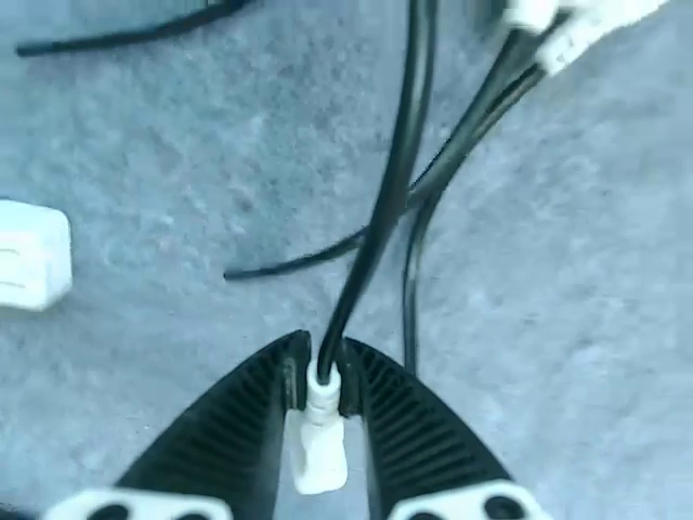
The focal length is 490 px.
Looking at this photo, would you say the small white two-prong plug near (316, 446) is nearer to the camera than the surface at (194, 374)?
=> Yep.
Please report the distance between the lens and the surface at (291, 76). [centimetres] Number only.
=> 15.2
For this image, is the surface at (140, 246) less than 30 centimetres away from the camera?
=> Yep.
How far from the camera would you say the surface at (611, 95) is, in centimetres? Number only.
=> 15.4
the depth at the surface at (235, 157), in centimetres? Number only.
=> 16.3
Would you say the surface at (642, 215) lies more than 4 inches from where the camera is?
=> Yep.
